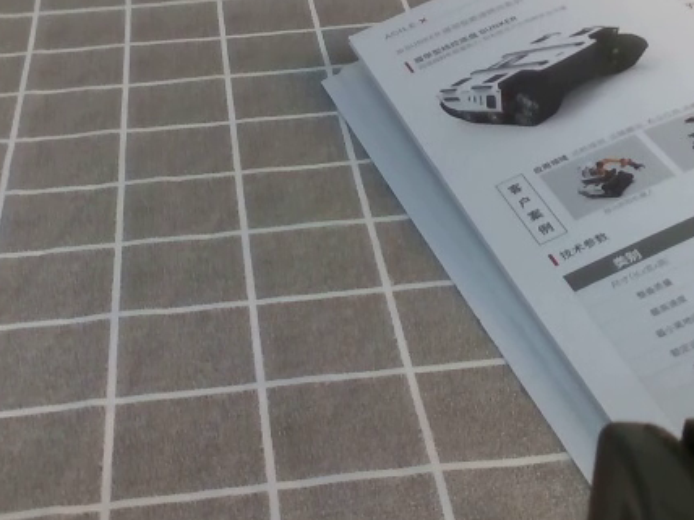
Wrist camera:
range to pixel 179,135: 45cm
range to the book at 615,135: 39cm
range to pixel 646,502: 9cm
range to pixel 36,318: 36cm
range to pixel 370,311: 36cm
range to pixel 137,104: 47cm
